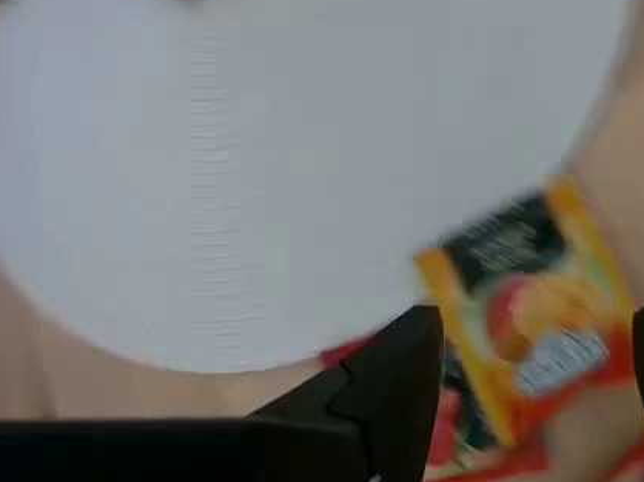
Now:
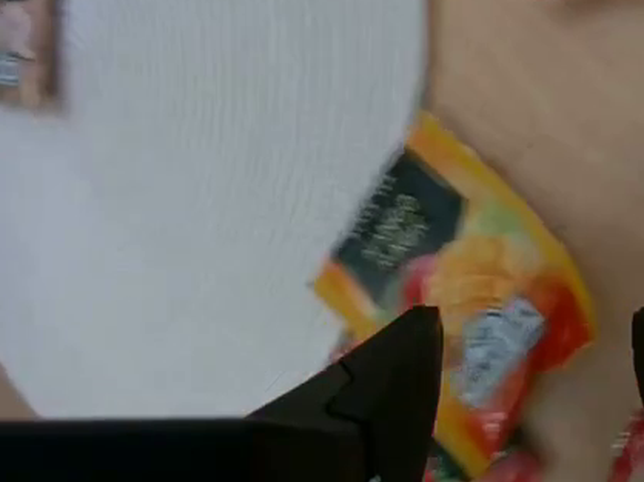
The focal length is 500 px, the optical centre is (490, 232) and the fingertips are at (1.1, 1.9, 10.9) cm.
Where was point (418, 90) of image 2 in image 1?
[566, 159]
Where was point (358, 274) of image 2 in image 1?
[459, 266]
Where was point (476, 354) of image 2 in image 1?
[542, 357]
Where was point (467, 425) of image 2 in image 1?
[512, 404]
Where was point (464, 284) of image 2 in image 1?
[551, 305]
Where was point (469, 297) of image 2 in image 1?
[552, 317]
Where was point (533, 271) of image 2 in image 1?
[608, 315]
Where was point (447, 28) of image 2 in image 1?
[608, 126]
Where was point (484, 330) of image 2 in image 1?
[555, 342]
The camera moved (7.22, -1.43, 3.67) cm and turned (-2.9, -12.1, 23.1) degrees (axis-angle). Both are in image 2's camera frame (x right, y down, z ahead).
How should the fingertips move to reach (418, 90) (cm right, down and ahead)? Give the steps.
In image 1: (566, 159)
Lens distortion: small
With the camera's turn undone = (566, 159) rotated by (2.9, 12.1, -23.1) degrees = (635, 82)
Shift in x = 635 - 418 = 217 px
Pixels from centre = 635 - 490 = 145 px
Depth = (focal length * move right - pixels from centre * move ahead) / shift = (500 * 7.22 - 145 * 3.67) / 217 = (3610 - 532.15) / 217 = 3077.85 / 217 = 14.2 cm
Right of the camera = (x - centre x) * depth / focal length = (418 - 490) * 14.2 / 500 = -2.0 cm
Down from the camera = (y - centre y) * depth / focal length = (90 - 232) * 14.2 / 500 = -4.0 cm
From the fingertips = (right, down, depth) - fingertips = (-2.0, -4.0, 14.2) - (1.1, 1.9, 10.9) = (-3.1, -5.9, 3.3) cm
Would the fingertips close on that exact spot? no
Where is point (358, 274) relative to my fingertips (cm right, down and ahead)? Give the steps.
In image 1: (459, 266)
Lens distortion: small
With the camera's turn undone = (459, 266) rotated by (2.9, 12.1, -23.1) degrees = (573, 230)
Shift in x = 573 - 358 = 215 px
Pixels from centre = 573 - 490 = 83 px
Depth = (focal length * move right - pixels from centre * move ahead) / shift = (500 * 7.22 - 83 * 3.67) / 215 = (3610 - 304.61) / 215 = 3305.39 / 215 = 15.4 cm
Right of the camera = (x - centre x) * depth / focal length = (358 - 490) * 15.4 / 500 = -4.1 cm
Down from the camera = (y - centre y) * depth / focal length = (274 - 232) * 15.4 / 500 = 1.3 cm
From the fingertips = (right, down, depth) - fingertips = (-4.1, 1.3, 15.4) - (1.1, 1.9, 10.9) = (-5.2, -0.6, 4.5) cm
Would the fingertips close on that exact spot? no
